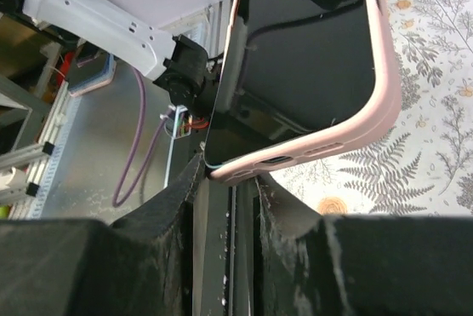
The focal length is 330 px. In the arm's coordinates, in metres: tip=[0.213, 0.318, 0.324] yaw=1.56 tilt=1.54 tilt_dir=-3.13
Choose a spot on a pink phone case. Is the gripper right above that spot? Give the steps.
Pink phone case: at (373, 121)
Spot straight below the gripper: (351, 290)
Offset right in the image ~ 0.063 m
Offset up in the image ~ -0.018 m (as if seen from straight overhead; perspective puts the point's pixel above the landing spot)
Image right, in the arm's axes = (cos(yaw), sin(yaw)) = (cos(1.56), sin(1.56)) = (0.011, 1.000)
Image up, in the arm's axes = (-sin(yaw), cos(yaw)) = (-1.000, 0.011)
Move = offset right * image right + offset up * image up = 0.063 * (0.011, 1.000) + (-0.018) * (-1.000, 0.011) = (0.019, 0.063) m
Goal = tip + move = (0.213, 0.318) + (0.019, 0.063) = (0.232, 0.381) m
Length of the move = sqrt(0.019**2 + 0.063**2) = 0.066 m
Lined up (within 0.02 m)? 0.066 >= 0.02, so no
